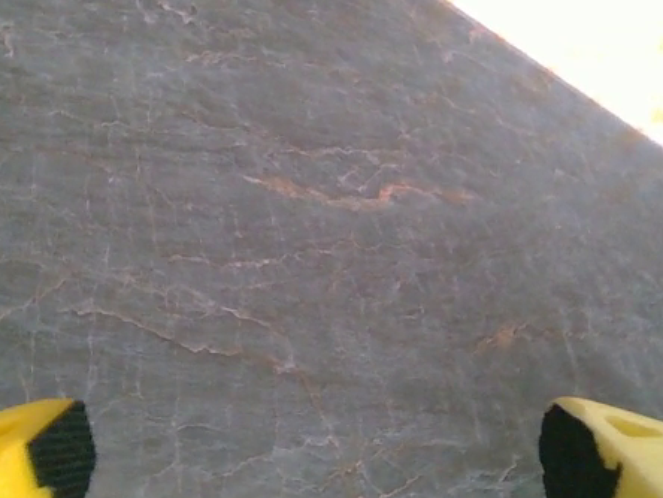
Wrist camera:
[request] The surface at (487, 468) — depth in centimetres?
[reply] 31.1 centimeters.
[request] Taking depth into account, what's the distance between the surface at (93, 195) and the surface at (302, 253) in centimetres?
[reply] 10.9 centimeters.
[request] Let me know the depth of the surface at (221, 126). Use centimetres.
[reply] 32.1 centimeters.
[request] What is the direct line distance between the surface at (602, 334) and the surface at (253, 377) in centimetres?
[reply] 28.4 centimeters.
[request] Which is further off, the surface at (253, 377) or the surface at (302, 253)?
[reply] The surface at (302, 253).
